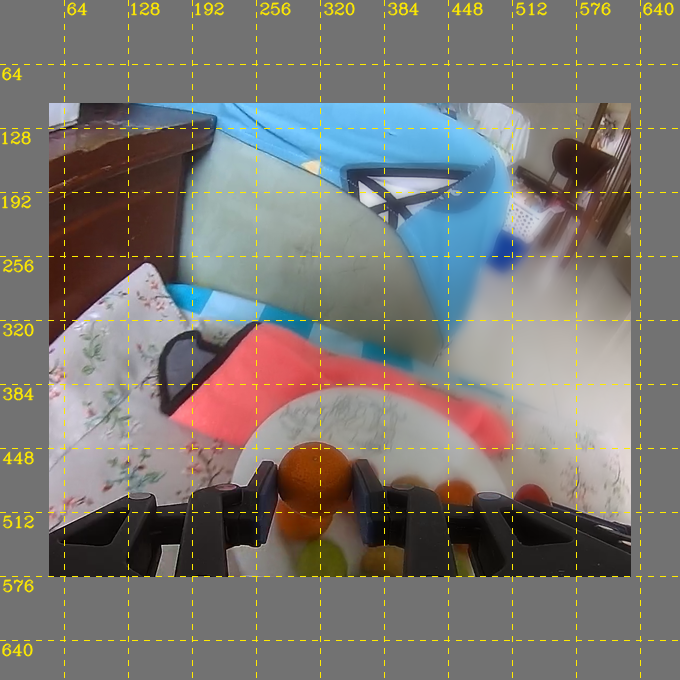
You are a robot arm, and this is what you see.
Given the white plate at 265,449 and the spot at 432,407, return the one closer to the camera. Closer: the white plate at 265,449
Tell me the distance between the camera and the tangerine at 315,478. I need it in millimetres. Depth: 130 millimetres.
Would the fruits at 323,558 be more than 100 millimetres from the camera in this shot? Yes.
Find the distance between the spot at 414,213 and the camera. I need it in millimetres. That's 344 millimetres.
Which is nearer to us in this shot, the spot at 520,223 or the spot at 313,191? Pretty sure it's the spot at 313,191.
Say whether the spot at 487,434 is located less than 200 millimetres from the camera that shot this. No.
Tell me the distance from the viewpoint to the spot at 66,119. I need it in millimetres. Roughly 219 millimetres from the viewpoint.
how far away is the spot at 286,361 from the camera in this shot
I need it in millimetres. I'd estimate 306 millimetres.
